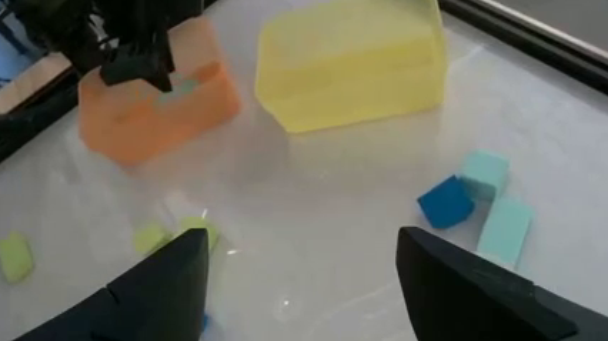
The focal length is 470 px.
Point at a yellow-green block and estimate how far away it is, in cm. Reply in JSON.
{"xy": [13, 253], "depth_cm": 55.2}
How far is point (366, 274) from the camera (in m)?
0.399
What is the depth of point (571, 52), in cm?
42.7
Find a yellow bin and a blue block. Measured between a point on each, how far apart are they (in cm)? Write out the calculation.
Yellow bin: pixel (353, 50), depth ≈ 53.3 cm
Blue block: pixel (446, 204), depth ≈ 38.4 cm
Offset in the image plane ≈ 17.5 cm
Depth offset = 53.3 - 38.4 = 14.9 cm
Straight-line distance = sqrt(offset in the image plane^2 + depth offset^2) = sqrt(17.5^2 + 14.9^2) = 23.0 cm
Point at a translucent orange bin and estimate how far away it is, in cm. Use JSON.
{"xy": [137, 120], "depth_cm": 51.2}
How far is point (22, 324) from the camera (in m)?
0.505
